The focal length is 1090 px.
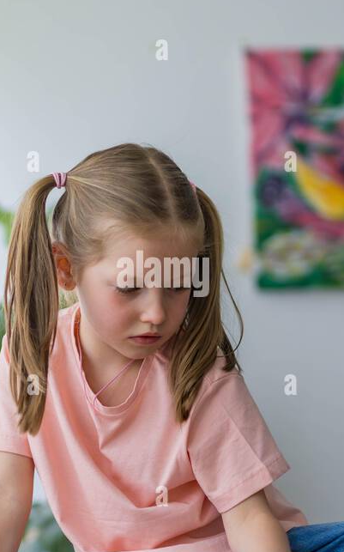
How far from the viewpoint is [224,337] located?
58.2 inches

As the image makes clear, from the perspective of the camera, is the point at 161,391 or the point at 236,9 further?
the point at 236,9

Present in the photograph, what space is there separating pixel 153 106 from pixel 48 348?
1.36 m

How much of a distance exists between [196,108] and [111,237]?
1.39 metres

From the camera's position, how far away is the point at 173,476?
1391 millimetres

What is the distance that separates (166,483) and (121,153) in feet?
1.43

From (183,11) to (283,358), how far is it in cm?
89

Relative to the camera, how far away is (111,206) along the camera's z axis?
139 centimetres

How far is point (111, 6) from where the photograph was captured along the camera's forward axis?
2719 mm

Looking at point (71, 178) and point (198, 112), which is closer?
point (71, 178)

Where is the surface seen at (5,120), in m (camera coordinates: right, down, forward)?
(-0.41, -0.38, 2.68)

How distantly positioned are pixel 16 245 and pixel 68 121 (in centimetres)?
128

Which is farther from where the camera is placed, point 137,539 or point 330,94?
point 330,94

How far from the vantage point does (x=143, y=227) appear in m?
1.35

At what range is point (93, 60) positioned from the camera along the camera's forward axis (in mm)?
2706

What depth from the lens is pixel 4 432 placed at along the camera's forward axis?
1.41 meters

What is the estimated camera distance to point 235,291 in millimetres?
2611

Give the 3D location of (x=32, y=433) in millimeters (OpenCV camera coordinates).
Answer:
(-180, 202, 1399)

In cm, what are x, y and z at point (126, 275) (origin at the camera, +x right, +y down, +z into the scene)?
(-5, 0, 132)

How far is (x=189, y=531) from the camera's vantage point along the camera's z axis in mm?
1417

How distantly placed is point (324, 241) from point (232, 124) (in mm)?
369
